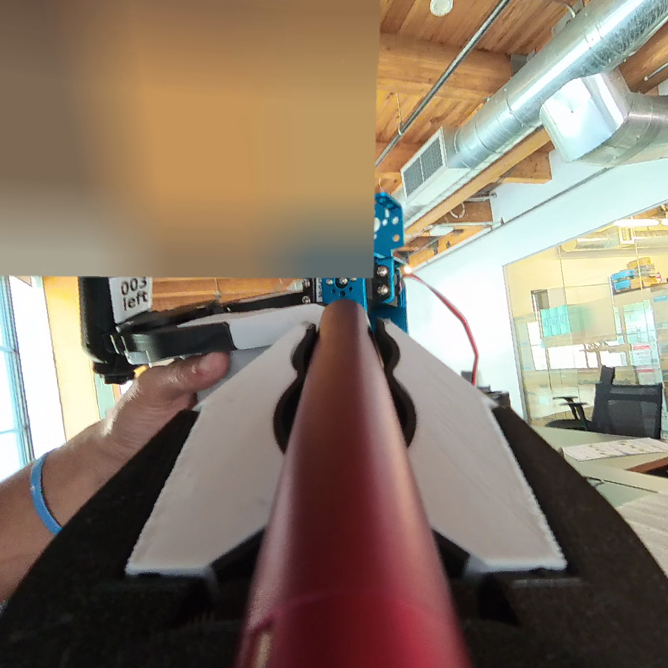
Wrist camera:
Query: I'd like the distance from the camera to the spot at pixel (x=576, y=321). Use a full sentence.
Result: The distance from the camera to the spot at pixel (x=576, y=321) comes out to 15.4 feet.
Query: Estimate depth: the spot at pixel (x=232, y=433). Use a full sentence.
Result: The estimated depth of the spot at pixel (x=232, y=433) from the camera is 0.3 feet.
Query: Is the spot at pixel (x=221, y=410) farther from the camera than the spot at pixel (x=269, y=580), or is it the other way around? Use a full sentence.
Result: Of the two, the spot at pixel (x=221, y=410) and the spot at pixel (x=269, y=580), the farther is the spot at pixel (x=221, y=410).
Query: Given the spot at pixel (x=576, y=417) and the spot at pixel (x=569, y=439), return the one closer to the camera. Use a full sentence.
Result: Of the spot at pixel (x=576, y=417) and the spot at pixel (x=569, y=439), the shallower in depth is the spot at pixel (x=569, y=439).
Query: what's the real distance the spot at pixel (x=576, y=417) to the spot at pixel (x=221, y=410)
Use a full sentence.
Result: The distance separating the spot at pixel (x=576, y=417) and the spot at pixel (x=221, y=410) is roughly 14.9 feet.
Query: What distance is the spot at pixel (x=495, y=128) from the camera at? Use a full sentence.
Result: The spot at pixel (x=495, y=128) lies at roughly 9.8 feet from the camera.
Query: Tell me how far it is between the spot at pixel (x=232, y=433) and the spot at pixel (x=569, y=439). Use a full sentence.
Result: The distance from the spot at pixel (x=232, y=433) to the spot at pixel (x=569, y=439) is 8.3 feet.
